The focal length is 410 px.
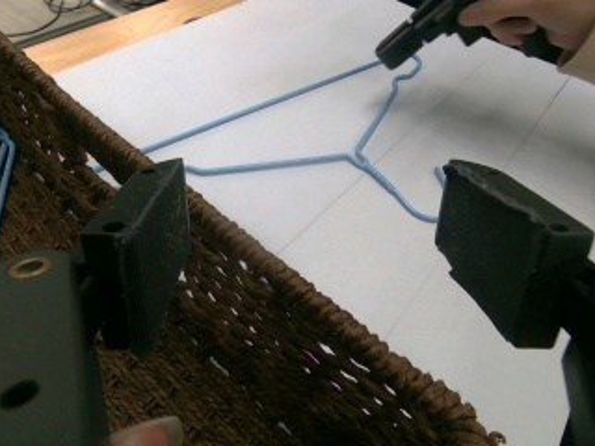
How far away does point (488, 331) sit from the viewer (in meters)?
0.270

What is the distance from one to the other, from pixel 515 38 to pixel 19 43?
1.828 metres

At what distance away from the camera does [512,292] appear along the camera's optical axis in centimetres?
8.7

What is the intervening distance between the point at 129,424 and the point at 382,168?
0.271 meters

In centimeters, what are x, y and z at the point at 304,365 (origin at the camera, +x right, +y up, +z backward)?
(0.2, -5.6, -15.9)

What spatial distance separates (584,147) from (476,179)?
1.338 feet

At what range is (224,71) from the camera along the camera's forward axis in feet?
1.393

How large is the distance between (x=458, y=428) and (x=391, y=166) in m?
0.274

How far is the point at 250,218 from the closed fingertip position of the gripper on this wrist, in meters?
0.200

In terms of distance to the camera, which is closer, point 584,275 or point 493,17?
point 584,275

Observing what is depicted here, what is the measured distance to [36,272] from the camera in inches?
2.77

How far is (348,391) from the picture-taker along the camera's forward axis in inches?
5.76

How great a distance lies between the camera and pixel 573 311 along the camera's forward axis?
0.258ft

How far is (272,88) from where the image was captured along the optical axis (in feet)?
1.365

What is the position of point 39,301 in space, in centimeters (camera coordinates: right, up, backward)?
(-4.1, -1.3, -6.3)

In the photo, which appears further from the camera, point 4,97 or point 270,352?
point 4,97

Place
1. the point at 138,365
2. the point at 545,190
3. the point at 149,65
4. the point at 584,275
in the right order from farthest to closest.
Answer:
1. the point at 149,65
2. the point at 545,190
3. the point at 138,365
4. the point at 584,275

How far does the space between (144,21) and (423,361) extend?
51.2 cm

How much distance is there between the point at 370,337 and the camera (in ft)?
0.424

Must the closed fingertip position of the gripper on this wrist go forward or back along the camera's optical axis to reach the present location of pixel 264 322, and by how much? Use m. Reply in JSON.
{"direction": "forward", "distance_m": 0.058}

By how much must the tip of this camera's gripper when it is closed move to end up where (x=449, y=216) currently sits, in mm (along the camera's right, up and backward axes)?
(39, -3, -4)

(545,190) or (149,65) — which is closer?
(545,190)

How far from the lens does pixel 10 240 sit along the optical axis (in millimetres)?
262

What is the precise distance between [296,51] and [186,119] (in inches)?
7.02

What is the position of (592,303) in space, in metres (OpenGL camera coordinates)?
(0.053, -0.015, -0.073)

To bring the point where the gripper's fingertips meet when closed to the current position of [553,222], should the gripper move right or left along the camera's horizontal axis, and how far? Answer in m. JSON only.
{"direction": "right", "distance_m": 0.048}

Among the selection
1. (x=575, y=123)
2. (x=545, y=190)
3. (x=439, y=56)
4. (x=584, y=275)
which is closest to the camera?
(x=584, y=275)
